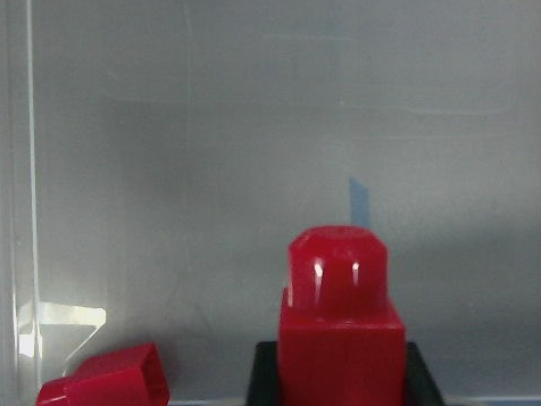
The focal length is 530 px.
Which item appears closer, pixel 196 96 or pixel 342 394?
pixel 342 394

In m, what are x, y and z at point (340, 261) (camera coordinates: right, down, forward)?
(0.018, 0.015, 0.136)

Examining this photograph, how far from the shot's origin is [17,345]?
0.28m

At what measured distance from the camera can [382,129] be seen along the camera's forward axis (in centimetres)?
26.8

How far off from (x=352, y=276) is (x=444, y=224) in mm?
153

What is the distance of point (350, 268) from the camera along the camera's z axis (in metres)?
0.14

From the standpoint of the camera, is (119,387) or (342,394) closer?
(342,394)

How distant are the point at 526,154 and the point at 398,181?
6.9cm

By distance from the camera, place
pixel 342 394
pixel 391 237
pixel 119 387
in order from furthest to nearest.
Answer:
pixel 391 237 > pixel 119 387 > pixel 342 394

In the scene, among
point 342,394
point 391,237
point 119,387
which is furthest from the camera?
point 391,237

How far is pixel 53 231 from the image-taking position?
27.7cm

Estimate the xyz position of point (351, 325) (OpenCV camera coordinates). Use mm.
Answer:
(20, 31, 133)

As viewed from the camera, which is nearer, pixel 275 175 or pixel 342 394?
pixel 342 394

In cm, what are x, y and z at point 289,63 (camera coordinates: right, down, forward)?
(1.0, -7.1, 26.5)

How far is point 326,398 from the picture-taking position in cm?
13.4

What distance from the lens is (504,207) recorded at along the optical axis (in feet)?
0.89

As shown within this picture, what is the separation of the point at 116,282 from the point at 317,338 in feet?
0.56

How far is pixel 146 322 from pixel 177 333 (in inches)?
0.69

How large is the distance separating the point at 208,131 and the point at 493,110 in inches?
5.83

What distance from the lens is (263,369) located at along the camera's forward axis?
141 millimetres

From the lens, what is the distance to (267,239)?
0.28 meters

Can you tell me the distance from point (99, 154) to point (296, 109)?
10.2 cm

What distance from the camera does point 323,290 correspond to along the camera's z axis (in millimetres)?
137
